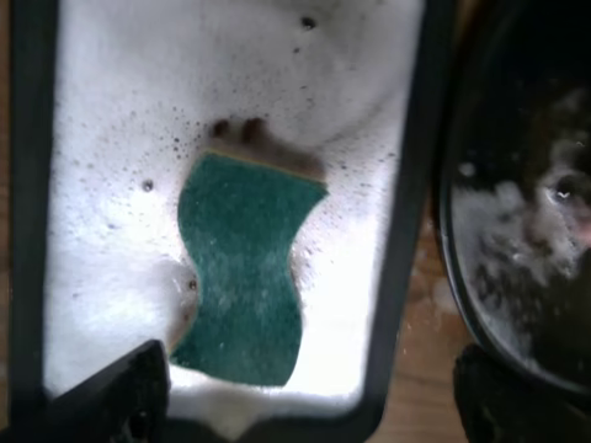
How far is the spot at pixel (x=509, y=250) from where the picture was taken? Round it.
25 centimeters
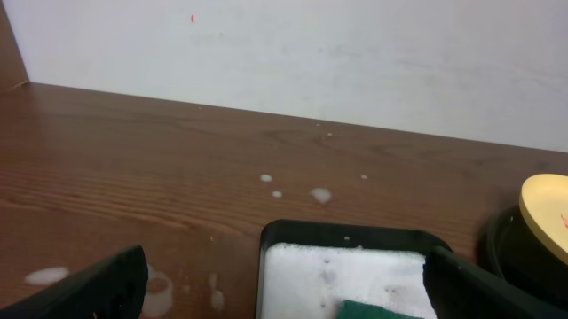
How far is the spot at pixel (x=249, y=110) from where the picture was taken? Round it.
59 centimeters
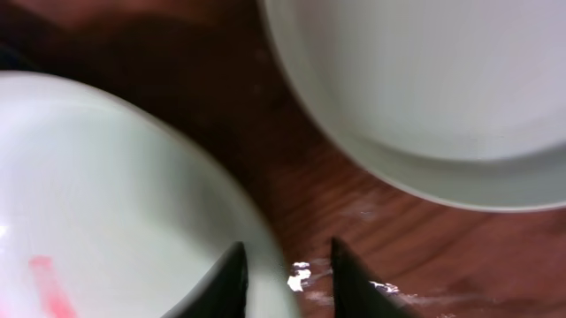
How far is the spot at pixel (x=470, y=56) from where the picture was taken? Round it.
12 centimeters
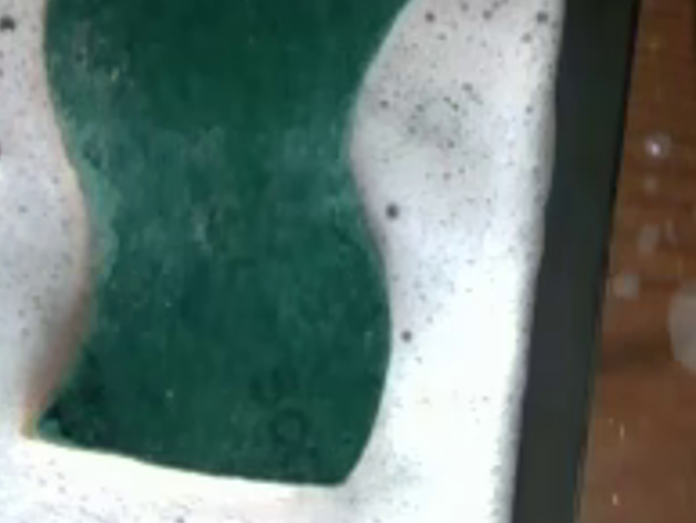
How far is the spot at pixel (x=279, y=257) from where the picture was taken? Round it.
25 centimeters
